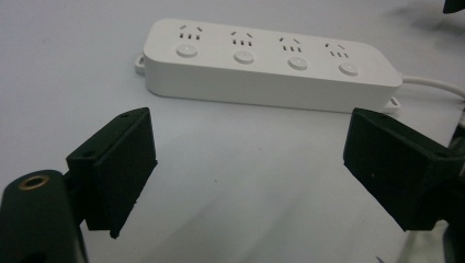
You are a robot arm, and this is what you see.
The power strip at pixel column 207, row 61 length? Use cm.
20.1 centimetres
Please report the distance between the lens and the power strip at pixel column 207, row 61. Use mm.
168 millimetres
